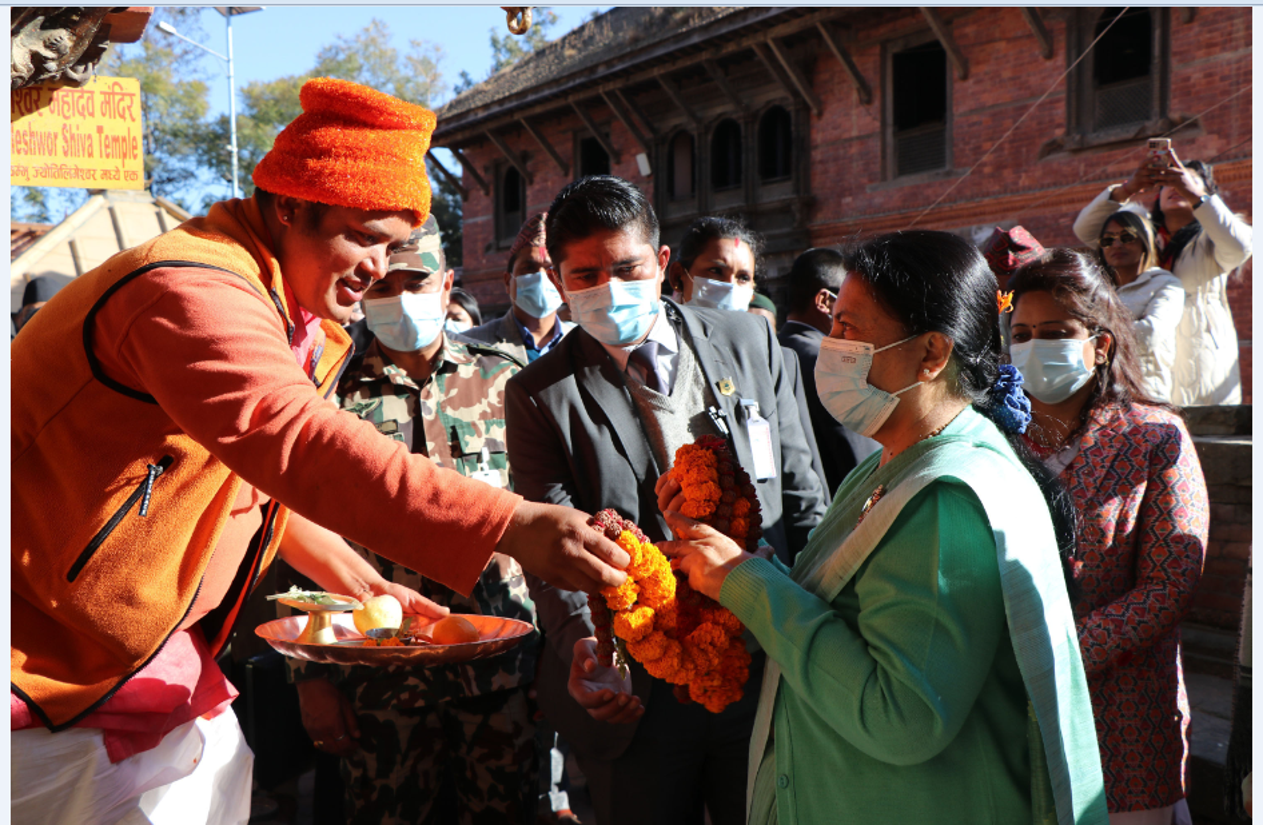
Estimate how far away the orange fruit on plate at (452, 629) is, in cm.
241.2
